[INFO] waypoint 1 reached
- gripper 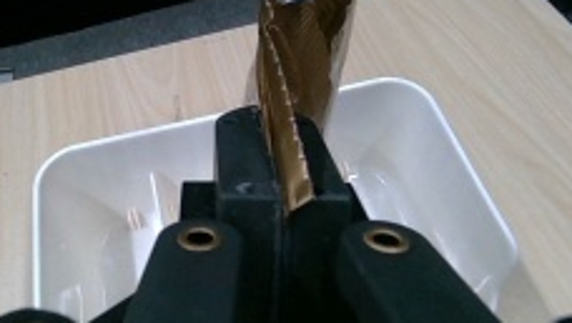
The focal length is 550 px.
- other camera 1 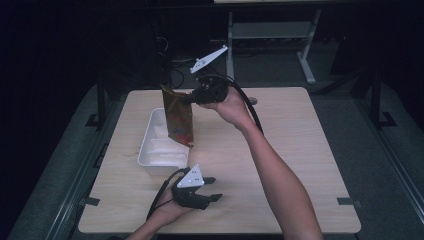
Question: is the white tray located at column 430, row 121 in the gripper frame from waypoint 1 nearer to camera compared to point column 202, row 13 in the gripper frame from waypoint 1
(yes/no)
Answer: yes

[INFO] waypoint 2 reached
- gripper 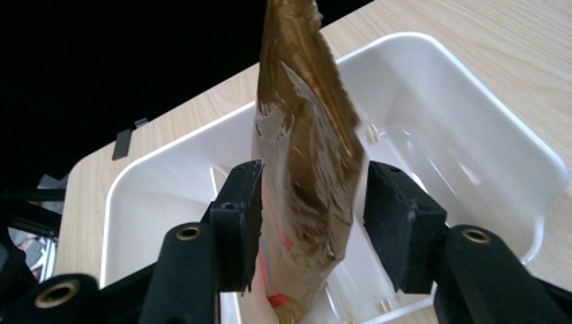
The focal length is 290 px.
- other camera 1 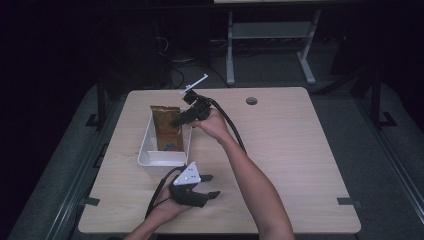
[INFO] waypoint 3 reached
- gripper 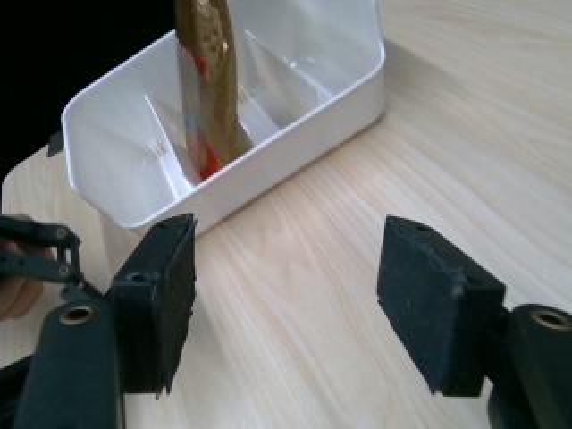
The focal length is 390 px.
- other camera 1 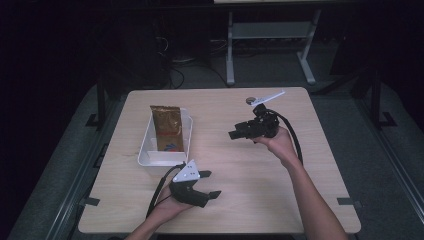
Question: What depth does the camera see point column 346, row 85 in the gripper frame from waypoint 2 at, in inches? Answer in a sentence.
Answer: The depth of point column 346, row 85 in the gripper frame from waypoint 2 is 8.1 in.

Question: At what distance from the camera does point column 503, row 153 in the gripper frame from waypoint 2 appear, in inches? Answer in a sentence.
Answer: Point column 503, row 153 in the gripper frame from waypoint 2 appears at a camera distance of 5.8 in.

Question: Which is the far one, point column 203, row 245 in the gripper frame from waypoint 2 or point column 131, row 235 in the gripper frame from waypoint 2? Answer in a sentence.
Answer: Of point column 203, row 245 in the gripper frame from waypoint 2 and point column 131, row 235 in the gripper frame from waypoint 2, the one sitting further away is point column 131, row 235 in the gripper frame from waypoint 2.

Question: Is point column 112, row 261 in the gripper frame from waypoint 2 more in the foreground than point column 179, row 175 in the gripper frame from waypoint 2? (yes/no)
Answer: yes

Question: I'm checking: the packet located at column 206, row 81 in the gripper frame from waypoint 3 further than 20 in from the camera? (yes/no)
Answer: no

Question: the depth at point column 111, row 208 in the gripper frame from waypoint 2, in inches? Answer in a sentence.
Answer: The distance between the lens and point column 111, row 208 in the gripper frame from waypoint 2 is 7.7 in.

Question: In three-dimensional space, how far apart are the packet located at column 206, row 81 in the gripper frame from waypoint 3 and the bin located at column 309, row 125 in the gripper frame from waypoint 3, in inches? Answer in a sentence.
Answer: Between the packet located at column 206, row 81 in the gripper frame from waypoint 3 and the bin located at column 309, row 125 in the gripper frame from waypoint 3, the distance is 3.0 in.

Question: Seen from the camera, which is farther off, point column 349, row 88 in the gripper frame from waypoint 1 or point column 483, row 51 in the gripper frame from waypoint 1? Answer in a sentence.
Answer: Given point column 349, row 88 in the gripper frame from waypoint 1 and point column 483, row 51 in the gripper frame from waypoint 1, the farther one from the lens is point column 483, row 51 in the gripper frame from waypoint 1.

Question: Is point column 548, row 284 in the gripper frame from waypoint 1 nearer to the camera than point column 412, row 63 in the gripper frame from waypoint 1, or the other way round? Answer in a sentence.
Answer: Looking at point column 412, row 63 in the gripper frame from waypoint 1 and point column 548, row 284 in the gripper frame from waypoint 1, the camera sits closer to point column 548, row 284 in the gripper frame from waypoint 1.

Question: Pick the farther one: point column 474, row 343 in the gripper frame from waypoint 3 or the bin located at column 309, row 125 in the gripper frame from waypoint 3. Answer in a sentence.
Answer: Of the pair point column 474, row 343 in the gripper frame from waypoint 3 and the bin located at column 309, row 125 in the gripper frame from waypoint 3, the one farther out is the bin located at column 309, row 125 in the gripper frame from waypoint 3.

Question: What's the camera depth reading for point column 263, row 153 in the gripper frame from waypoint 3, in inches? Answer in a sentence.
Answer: Point column 263, row 153 in the gripper frame from waypoint 3 has a depth from the camera of 10.5 in.

